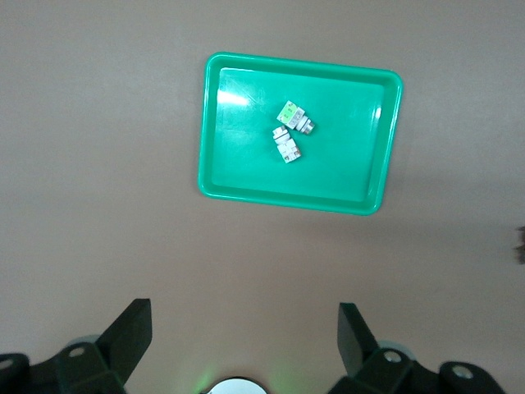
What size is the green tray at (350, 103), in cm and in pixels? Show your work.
True span: about 33.5 cm
Edges: (202, 123), (391, 144)
Apparent span = sqrt((391 - 202)^2 + (144 - 123)^2) = 190 px
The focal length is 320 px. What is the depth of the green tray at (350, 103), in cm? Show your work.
Depth = focal length * true span / apparent span = 320 * 33.5 / 190 = 56.4 cm
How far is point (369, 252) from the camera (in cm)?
62.5
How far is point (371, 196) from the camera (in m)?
0.59
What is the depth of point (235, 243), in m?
0.63
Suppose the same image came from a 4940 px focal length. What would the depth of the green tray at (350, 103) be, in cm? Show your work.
Depth = focal length * true span / apparent span = 4940 * 33.5 / 190 = 871.0 cm
